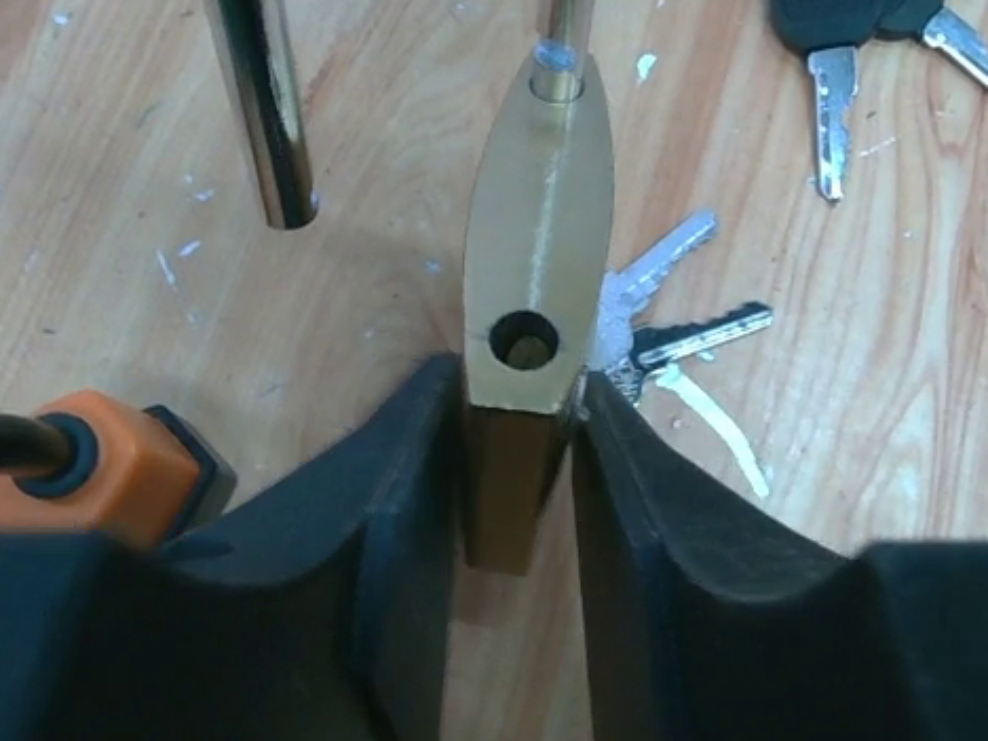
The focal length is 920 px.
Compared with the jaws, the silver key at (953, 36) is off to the right.
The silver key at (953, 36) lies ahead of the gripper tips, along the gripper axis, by 77 millimetres.
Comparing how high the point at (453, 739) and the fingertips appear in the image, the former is lower.
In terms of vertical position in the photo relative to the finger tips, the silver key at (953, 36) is further up.
